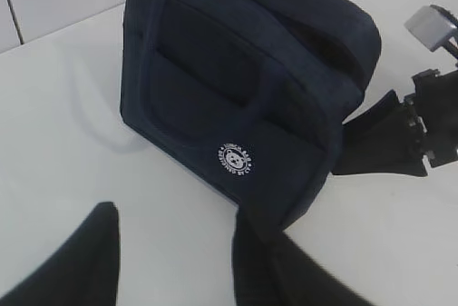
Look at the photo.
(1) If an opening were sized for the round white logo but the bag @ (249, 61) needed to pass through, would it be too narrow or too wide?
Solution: too narrow
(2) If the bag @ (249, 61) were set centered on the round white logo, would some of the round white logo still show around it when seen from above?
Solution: no
